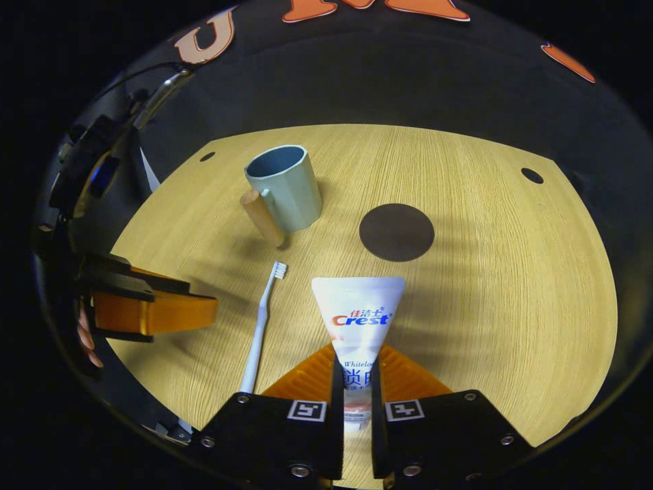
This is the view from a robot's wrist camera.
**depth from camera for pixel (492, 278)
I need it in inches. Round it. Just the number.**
6

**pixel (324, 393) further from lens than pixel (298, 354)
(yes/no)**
No

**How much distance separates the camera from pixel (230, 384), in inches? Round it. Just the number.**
6

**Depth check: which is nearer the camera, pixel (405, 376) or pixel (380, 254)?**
pixel (405, 376)

